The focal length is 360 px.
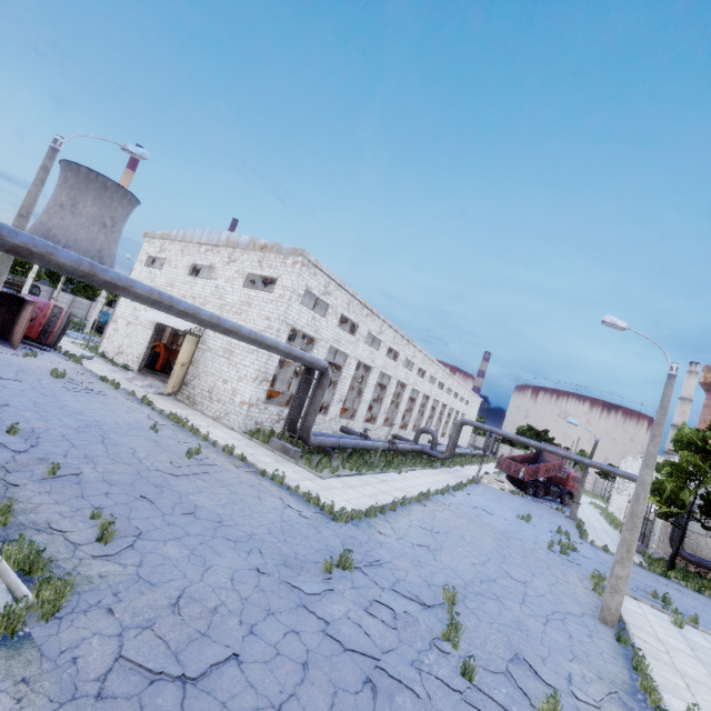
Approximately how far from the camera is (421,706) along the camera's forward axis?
570 centimetres

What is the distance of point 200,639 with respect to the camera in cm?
559

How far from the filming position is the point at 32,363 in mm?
19500

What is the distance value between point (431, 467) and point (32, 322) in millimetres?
32315

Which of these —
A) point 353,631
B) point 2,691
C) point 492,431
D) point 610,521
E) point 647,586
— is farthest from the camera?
point 610,521

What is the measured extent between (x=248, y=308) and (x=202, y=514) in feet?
50.7

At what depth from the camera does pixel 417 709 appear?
5.62 metres

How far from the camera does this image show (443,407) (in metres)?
56.0

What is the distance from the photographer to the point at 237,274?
24156 mm

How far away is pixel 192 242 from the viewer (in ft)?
90.0

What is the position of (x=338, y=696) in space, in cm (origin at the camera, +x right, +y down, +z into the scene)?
(-26, 520, 543)

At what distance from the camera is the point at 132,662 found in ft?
15.6

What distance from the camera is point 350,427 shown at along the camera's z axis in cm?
3145

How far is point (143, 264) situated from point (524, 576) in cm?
3375

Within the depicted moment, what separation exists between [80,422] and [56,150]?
30.2 ft

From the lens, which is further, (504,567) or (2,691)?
(504,567)

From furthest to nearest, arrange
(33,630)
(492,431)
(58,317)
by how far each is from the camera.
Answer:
(492,431) > (58,317) > (33,630)

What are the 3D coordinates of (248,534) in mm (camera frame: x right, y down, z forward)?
(-2799, 4684, 9281)

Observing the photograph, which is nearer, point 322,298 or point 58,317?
point 322,298

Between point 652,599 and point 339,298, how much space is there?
2302cm

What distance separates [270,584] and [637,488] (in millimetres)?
12137

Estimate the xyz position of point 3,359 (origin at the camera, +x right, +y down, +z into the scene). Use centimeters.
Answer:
(-1811, 20, 1831)
